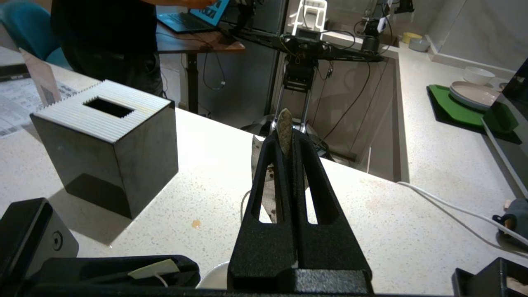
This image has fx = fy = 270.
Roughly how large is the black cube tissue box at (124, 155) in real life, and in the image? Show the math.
True size ≈ 20.9 cm
Endpoints: (90, 87), (148, 204)
Size in the image = √((148 - 90)² + (204 - 87)²) = 131 px
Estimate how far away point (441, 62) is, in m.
1.33
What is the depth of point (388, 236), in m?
0.46
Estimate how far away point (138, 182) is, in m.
0.41
